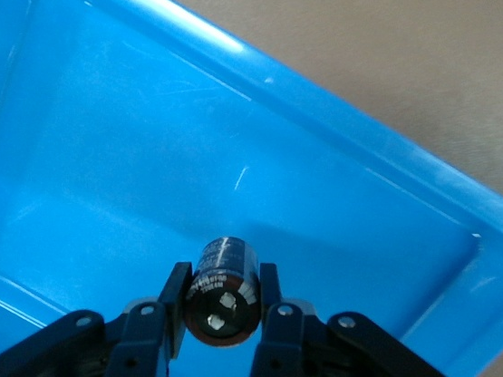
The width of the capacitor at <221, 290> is 27 millimeters.
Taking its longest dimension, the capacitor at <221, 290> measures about 49 millimeters.
